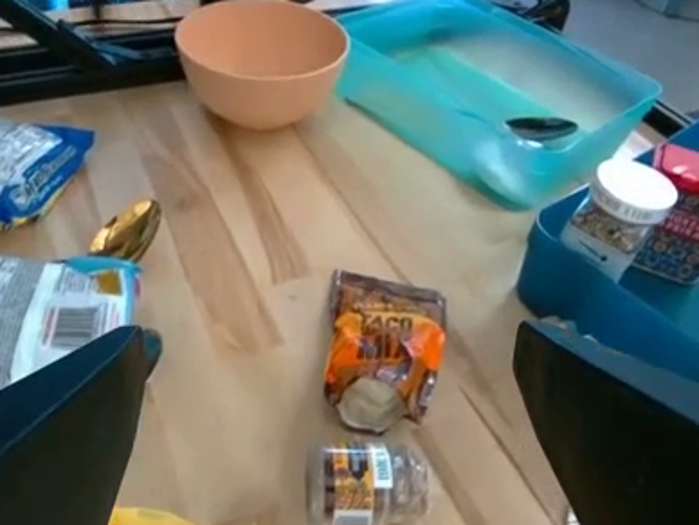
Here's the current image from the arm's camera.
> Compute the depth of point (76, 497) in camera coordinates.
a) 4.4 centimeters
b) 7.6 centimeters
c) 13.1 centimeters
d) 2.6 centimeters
b
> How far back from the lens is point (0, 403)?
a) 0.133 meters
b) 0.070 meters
b
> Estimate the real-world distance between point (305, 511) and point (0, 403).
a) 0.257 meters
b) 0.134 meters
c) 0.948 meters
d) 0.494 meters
a
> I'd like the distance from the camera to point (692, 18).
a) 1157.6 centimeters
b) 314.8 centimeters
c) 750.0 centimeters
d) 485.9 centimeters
b
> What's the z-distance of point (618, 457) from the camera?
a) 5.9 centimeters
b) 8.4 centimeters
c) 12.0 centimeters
b
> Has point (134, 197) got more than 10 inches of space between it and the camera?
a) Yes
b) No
a
